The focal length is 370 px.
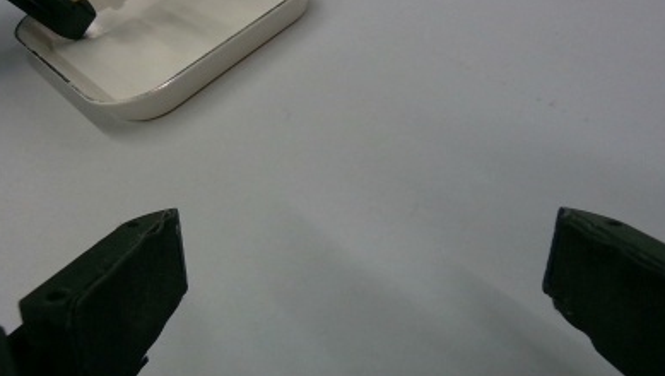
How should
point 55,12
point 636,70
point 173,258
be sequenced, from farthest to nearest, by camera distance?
point 55,12 → point 636,70 → point 173,258

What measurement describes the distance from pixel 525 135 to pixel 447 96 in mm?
39

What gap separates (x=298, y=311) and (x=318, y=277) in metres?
0.013

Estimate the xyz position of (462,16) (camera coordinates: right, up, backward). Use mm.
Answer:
(72, 95, -207)

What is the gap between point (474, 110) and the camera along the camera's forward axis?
16.5 cm

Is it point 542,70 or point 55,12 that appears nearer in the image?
point 542,70

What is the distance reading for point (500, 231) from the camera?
130 mm

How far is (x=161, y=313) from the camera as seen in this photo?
0.250ft

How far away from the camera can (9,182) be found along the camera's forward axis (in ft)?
0.579

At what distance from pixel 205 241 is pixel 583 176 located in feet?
0.475

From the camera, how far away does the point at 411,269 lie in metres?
0.126

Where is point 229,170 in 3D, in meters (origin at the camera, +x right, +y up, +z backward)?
(-0.045, 0.008, -0.162)

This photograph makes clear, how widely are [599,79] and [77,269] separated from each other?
20.3 cm

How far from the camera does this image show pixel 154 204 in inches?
6.18

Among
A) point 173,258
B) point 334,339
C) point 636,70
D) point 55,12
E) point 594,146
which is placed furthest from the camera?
point 55,12

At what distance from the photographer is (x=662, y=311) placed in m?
0.062

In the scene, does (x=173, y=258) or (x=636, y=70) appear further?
(x=636, y=70)

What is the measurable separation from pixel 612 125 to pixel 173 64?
0.718 ft

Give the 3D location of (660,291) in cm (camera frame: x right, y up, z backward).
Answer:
(5.5, -1.7, -6.2)

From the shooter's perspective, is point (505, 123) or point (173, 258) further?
point (505, 123)

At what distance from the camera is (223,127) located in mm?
179

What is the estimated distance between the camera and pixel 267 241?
0.456 feet

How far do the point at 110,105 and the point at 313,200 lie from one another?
0.108 metres
